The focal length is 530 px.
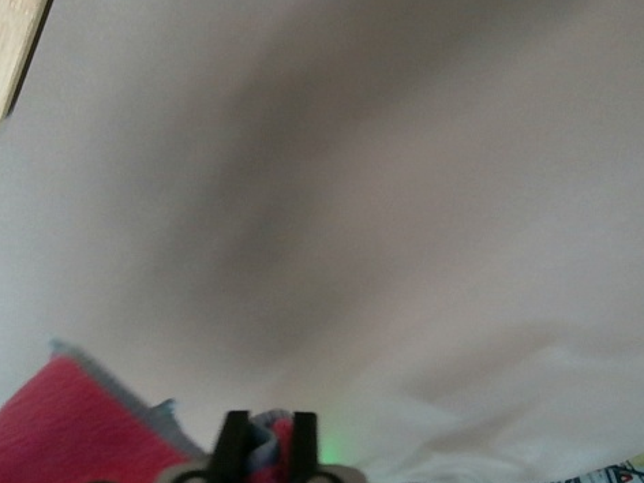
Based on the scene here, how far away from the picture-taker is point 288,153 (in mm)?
385

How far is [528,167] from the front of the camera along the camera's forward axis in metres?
0.390

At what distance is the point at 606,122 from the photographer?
1.188ft

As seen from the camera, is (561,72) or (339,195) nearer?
(561,72)

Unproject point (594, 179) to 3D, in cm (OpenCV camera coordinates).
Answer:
(20.2, -4.6, 39.6)

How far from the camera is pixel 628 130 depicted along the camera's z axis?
36.6 cm

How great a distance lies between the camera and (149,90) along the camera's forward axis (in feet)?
1.143

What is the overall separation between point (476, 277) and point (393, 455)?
39.8 cm

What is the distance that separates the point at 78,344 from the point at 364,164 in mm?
383

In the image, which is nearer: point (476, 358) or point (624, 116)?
point (624, 116)

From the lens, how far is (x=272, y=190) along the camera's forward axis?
409mm

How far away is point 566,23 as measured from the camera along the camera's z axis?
1.035ft

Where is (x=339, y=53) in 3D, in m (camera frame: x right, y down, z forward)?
(0.010, -0.117, 0.330)

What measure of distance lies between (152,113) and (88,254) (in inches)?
6.63

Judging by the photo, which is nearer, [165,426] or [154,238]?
[165,426]

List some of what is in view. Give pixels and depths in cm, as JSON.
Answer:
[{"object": "cloth", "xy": [19, 468], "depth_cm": 14.3}]

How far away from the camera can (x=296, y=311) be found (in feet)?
1.696

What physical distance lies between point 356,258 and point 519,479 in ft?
1.907
